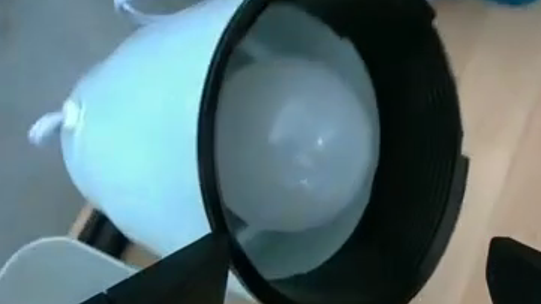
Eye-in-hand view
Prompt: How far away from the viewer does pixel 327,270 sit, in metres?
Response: roughly 0.176 metres

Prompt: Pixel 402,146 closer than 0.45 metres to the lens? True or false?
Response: true

